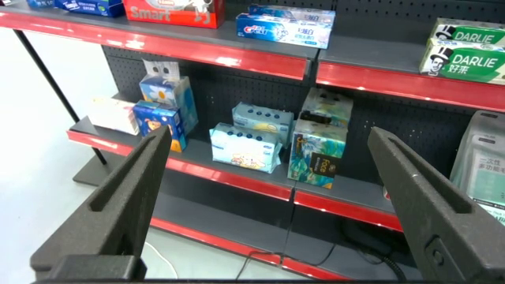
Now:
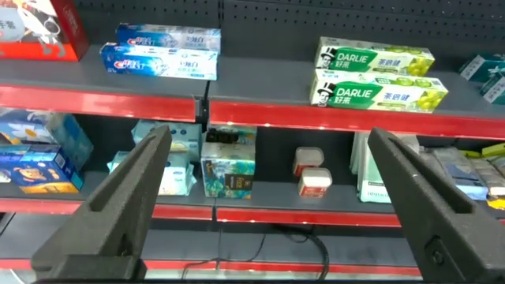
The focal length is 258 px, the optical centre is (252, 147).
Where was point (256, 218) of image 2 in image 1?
[330, 207]
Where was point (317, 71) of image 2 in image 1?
[432, 39]
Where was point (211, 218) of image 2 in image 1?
[288, 199]
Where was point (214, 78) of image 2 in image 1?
[324, 47]
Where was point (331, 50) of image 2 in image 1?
[449, 29]
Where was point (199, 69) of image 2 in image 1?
[313, 37]
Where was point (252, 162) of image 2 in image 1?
[343, 143]
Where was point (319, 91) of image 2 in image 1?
[432, 58]
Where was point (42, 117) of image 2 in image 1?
[172, 83]
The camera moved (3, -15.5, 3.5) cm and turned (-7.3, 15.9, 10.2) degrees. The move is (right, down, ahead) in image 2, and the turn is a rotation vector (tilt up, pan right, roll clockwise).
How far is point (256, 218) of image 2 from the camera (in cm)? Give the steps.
Same point in image 1: (330, 207)
Lens distortion: small
With the camera's turn undone = (330, 207) rotated by (7.3, -15.9, -10.2) degrees = (262, 164)
Shift in y = 164 - 218 = -54 px
Pixels from centre = 164 - 147 = 17 px
Depth = (focal length * move down - pixels from centre * move ahead) / shift = (258 * (-15.5) - 17 * 3.5) / (-54) = (-3999 - 59.5) / (-54) = -4058.5 / (-54) = 75.2 cm
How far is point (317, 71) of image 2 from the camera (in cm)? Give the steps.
Same point in image 1: (432, 39)
Lens distortion: small
With the camera's turn undone = (432, 39) rotated by (7.3, -15.9, -10.2) degrees = (327, -8)
Shift in y = -8 - 71 = -79 px
Pixels from centre = -8 - 147 = -155 px
Depth = (focal length * move down - pixels from centre * move ahead) / shift = (258 * (-15.5) - (-155) * 3.5) / (-79) = (-3999 - (-542.5)) / (-79) = -3456.5 / (-79) = 43.8 cm
